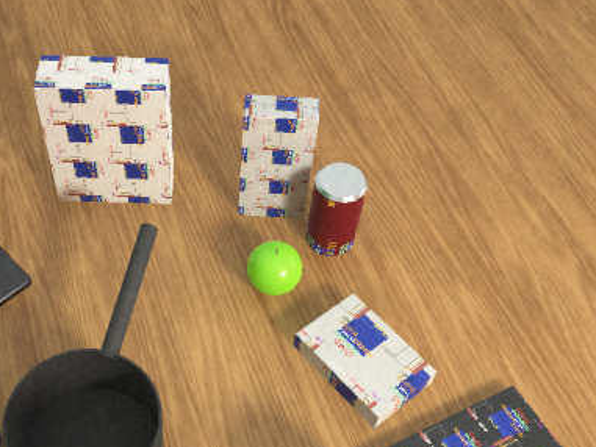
(1) distance from camera to the pot at (89, 419)?
Solution: 90.8 centimetres
(2) Which of the point at (21, 125) and the point at (279, 143) is at the front, depth-wise?
Solution: the point at (279, 143)
(3) What's the distance from my viewpoint to the point at (473, 144)?
Solution: 125.4 centimetres
(4) Is the point at (38, 89) less than 40 centimetres away from where the picture was taken? (Y/N)
Solution: N
